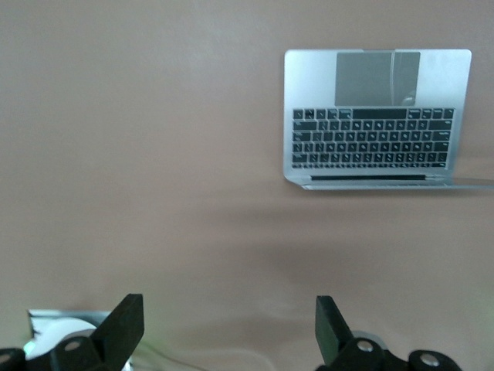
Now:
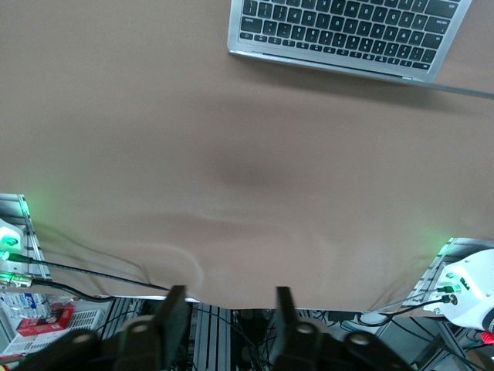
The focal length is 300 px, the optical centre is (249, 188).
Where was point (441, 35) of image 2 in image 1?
[447, 142]
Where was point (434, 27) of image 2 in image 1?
[439, 137]
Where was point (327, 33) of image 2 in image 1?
[357, 154]
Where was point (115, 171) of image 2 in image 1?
[200, 282]
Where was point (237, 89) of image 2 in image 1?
[294, 204]
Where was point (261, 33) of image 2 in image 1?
[308, 162]
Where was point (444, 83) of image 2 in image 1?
[463, 174]
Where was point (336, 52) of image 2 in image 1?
[367, 166]
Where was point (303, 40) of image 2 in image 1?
[340, 162]
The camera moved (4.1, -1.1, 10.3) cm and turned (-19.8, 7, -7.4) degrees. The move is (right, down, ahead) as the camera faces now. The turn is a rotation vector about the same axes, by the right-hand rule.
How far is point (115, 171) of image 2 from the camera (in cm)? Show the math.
In image 1: (200, 282)
Lens distortion: small
With the camera's turn undone = (200, 282) rotated by (19.8, -7, 7.4) degrees = (159, 167)
Shift in x = 159 - 115 = 44 px
Pixels from centre = 159 - 249 = -90 px
Depth = (focal length * move right - pixels from centre * move ahead) / shift = (300 * 4.1 - (-90) * 10.3) / 44 = (1230 - (-927)) / 44 = 2157 / 44 = 49.0 cm
